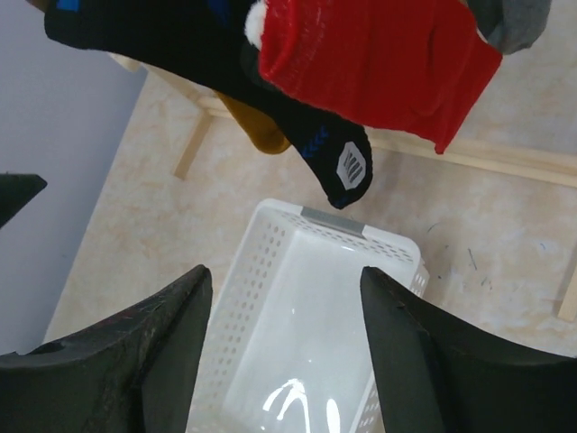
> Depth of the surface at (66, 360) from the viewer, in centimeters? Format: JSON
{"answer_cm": 6.2}
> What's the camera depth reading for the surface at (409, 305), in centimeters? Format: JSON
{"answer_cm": 10.1}
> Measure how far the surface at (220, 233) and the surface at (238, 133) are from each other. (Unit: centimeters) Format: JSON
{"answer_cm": 17.5}
